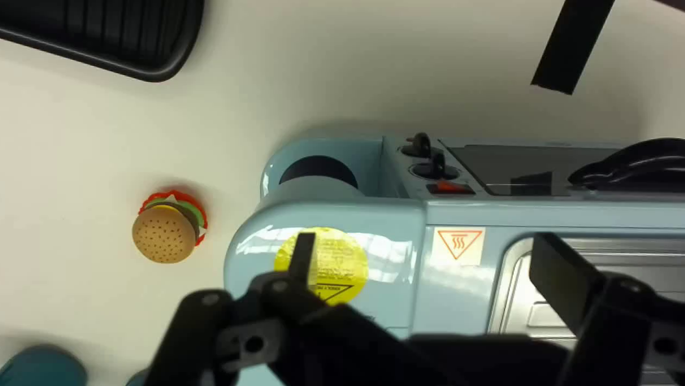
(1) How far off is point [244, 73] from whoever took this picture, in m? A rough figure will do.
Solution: 0.42 m
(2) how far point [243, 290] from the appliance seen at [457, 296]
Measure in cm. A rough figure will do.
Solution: 15 cm
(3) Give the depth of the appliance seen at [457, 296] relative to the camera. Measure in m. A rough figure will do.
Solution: 0.28 m
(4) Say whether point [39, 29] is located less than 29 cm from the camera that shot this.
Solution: no
